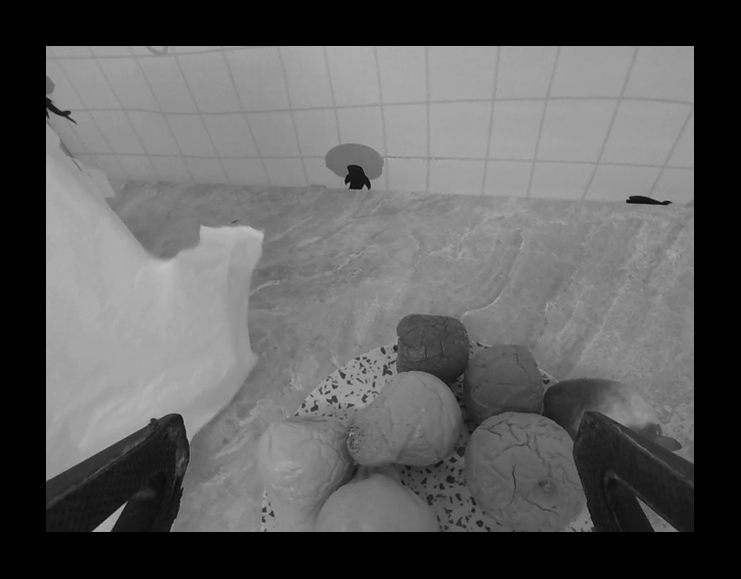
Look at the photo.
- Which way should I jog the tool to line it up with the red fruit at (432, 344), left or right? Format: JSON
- {"value": "right"}
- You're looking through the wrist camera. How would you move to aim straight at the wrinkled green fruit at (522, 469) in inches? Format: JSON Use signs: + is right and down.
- {"right_in": 3.1, "down_in": 4.5}
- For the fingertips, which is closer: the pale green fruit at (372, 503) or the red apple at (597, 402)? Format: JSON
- {"value": "pale green fruit"}
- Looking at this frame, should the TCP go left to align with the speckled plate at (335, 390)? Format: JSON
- {"value": true}
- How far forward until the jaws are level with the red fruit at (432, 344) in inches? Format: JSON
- {"value_in": 7.3}
